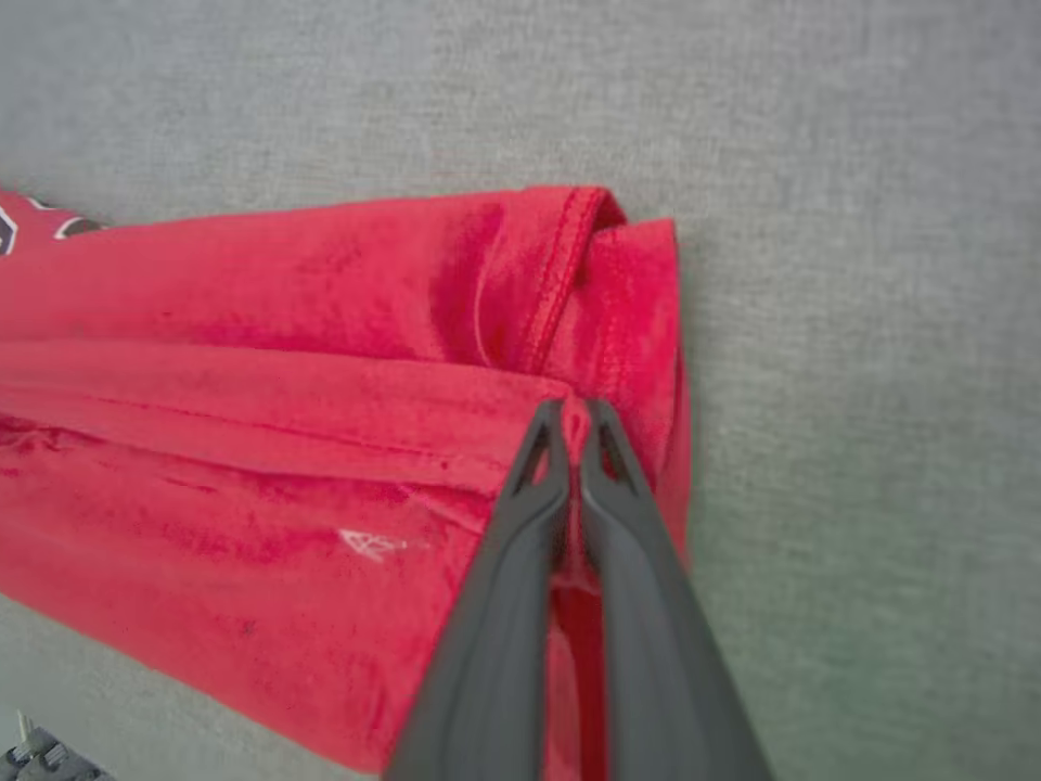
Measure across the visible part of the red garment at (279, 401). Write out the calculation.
Physical span ≈ 14.0 cm
Edges: (271, 726), (285, 212)
Span in pixels = sqrt((285 - 271)^2 + (726 - 212)^2) = 514 px
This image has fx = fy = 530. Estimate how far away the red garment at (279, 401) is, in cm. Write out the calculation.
Depth = focal length * physical span / span in pixels = 530 * 14.0 / 514 = 14.4 cm
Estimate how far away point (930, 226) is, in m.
0.113
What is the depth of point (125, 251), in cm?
15.4
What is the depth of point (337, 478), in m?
0.136
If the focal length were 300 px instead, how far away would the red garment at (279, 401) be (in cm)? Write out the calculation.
Depth = focal length * physical span / span in pixels = 300 * 14.0 / 514 = 8.2 cm
